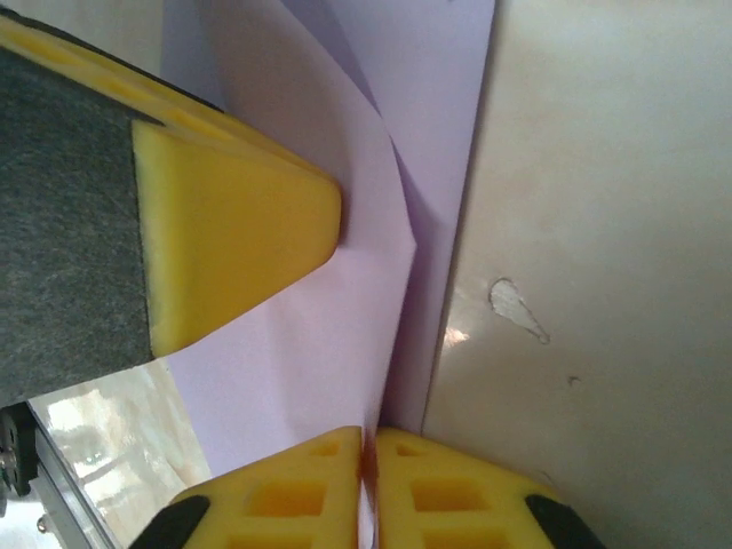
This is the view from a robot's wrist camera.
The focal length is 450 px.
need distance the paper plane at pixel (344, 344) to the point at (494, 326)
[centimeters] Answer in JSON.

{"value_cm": 3.5}

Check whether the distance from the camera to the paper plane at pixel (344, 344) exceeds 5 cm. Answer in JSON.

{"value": true}

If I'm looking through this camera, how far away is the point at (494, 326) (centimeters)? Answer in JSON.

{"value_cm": 7.4}

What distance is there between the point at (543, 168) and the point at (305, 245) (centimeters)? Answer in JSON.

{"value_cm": 4.2}

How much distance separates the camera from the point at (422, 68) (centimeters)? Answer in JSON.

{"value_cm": 7.4}

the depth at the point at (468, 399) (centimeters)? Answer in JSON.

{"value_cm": 7.9}

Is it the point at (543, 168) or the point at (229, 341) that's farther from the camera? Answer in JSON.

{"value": "point at (229, 341)"}

